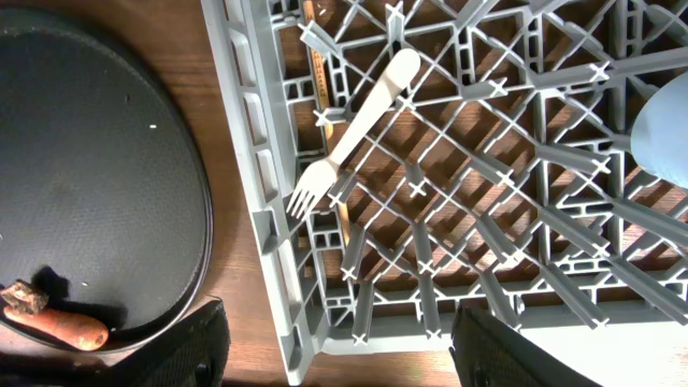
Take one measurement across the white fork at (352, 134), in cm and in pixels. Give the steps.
True span ≈ 16.0 cm
Opposite edges: (290, 214), (416, 52)
Span in the image = √((416 - 290)² + (214 - 52)²) = 205 px
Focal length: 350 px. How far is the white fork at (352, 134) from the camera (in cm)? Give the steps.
Depth = focal length × true span / span in the image = 350 × 16.0 / 205 = 27.3 cm
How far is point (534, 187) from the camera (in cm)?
29.3
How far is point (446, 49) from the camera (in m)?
0.265
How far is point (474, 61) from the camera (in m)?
0.274
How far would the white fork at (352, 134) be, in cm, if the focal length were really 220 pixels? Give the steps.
Depth = focal length × true span / span in the image = 220 × 16.0 / 205 = 17.2 cm
